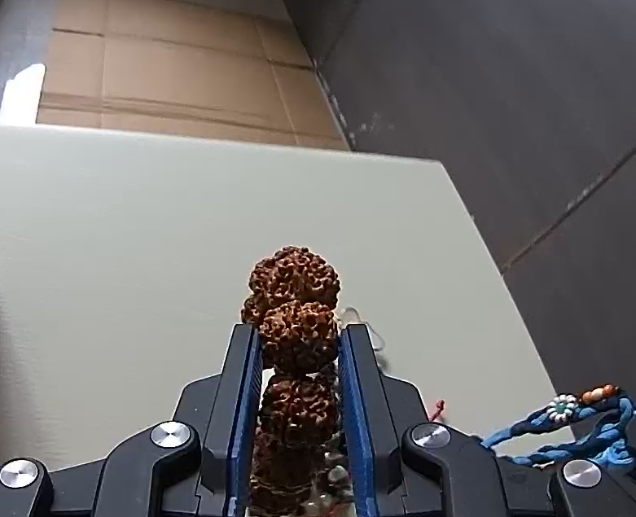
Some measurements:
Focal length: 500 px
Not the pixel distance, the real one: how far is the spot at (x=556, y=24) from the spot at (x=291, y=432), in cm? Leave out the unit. 76.1
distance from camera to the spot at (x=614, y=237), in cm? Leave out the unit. 59.7
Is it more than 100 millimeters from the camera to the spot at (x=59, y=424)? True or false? True
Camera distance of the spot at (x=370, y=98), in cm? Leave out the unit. 106.1
